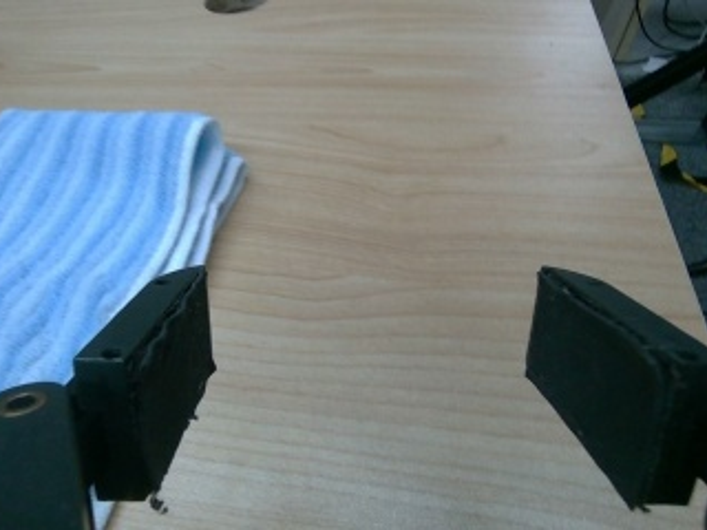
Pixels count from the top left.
How far do you reckon the spot at pixel <568, 27> is from the towel @ <27, 288> (meters)?
Answer:
0.328 m.
What's the camera's distance to the spot at pixel <409, 58> (meters)?
Answer:
0.289 m.
Give me the depth of the spot at pixel <496, 34>. [meters]
Answer:
0.303 m.
In terms of distance from the camera, by what margin does the spot at pixel <568, 27> exceed the towel @ <27, 288> (meters)?
Answer:
0.139 m.
